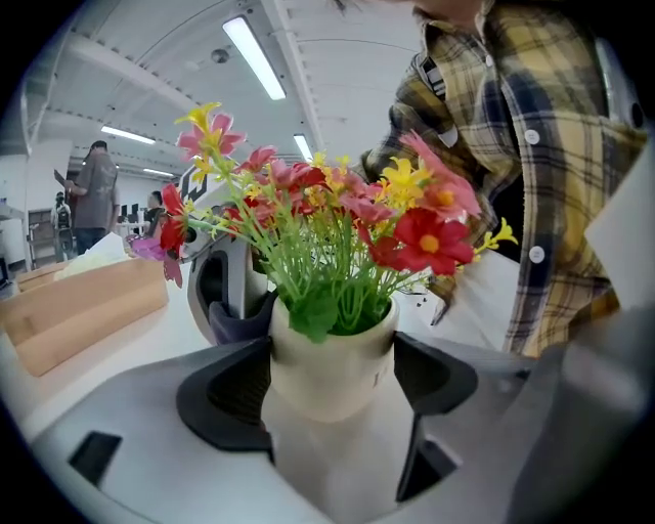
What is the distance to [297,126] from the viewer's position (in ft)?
8.25

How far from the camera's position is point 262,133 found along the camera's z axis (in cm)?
273.4

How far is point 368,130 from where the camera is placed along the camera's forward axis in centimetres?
244.6

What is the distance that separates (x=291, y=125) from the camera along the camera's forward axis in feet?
8.10

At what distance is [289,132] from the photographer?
2.74 meters

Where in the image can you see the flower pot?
[331,353]

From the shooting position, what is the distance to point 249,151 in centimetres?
337.5
